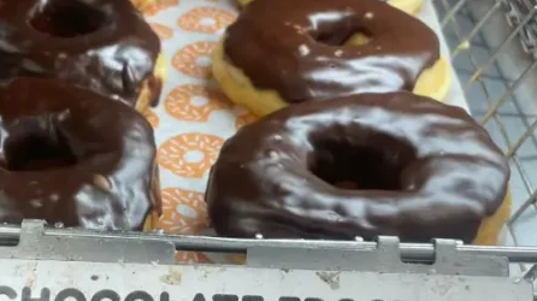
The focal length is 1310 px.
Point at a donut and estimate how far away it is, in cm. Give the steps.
Location: (363, 173)
Edges: (211, 176), (507, 171)
Size in the image = √((507 − 211)² + (176 − 171)²) = 296 px
Physical size ≈ 9.4 cm
Distance = focal length × physical size ÷ size in the image = 1310 × 9.4 ÷ 296 = 41.6 cm
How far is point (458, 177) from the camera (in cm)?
41.3
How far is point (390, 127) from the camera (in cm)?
43.7
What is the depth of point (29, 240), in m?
0.339
